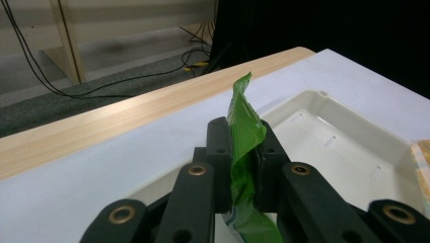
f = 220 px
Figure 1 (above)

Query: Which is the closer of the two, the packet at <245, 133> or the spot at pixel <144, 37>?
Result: The packet at <245, 133>.
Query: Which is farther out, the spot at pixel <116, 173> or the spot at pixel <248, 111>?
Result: The spot at pixel <116, 173>.
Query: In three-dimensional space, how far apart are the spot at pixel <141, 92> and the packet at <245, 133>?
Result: 133.4 cm.
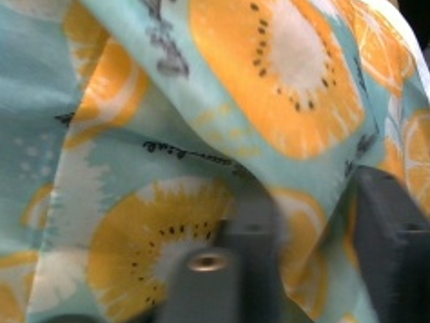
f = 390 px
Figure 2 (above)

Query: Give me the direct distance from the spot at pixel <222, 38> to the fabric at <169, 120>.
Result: 1.9 cm.
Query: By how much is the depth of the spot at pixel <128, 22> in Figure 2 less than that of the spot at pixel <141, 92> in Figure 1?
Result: 125.9 cm.
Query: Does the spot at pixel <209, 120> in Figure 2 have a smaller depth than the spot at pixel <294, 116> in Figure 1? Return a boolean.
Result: True
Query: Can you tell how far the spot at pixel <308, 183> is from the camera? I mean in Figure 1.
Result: 6.5 cm.
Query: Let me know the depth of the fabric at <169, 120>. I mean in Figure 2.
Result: 7.8 cm.
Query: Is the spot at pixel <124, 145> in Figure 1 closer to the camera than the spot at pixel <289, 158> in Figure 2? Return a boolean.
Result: False
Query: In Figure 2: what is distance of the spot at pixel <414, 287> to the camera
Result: 6.9 cm.
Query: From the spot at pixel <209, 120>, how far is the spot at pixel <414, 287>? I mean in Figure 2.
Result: 5.0 cm.
